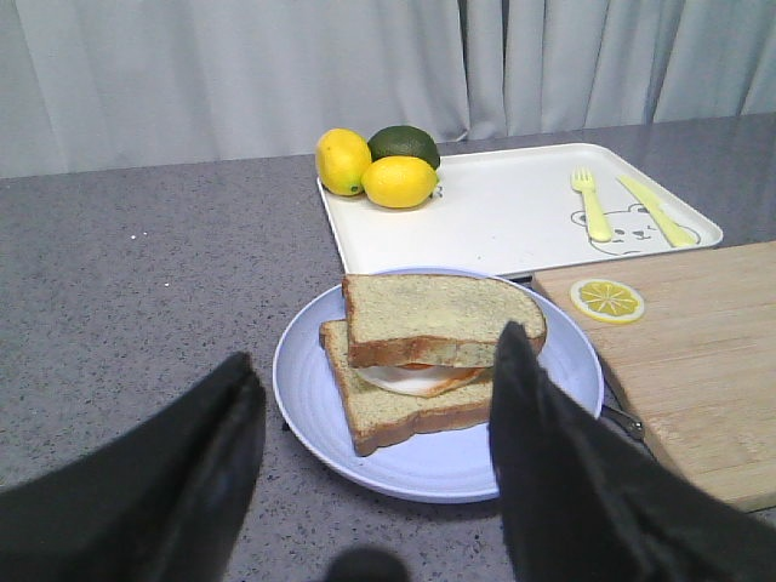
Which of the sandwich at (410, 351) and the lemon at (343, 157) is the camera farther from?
lemon
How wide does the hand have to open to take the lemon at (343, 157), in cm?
6.3
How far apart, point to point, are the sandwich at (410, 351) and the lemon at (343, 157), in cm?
32.4
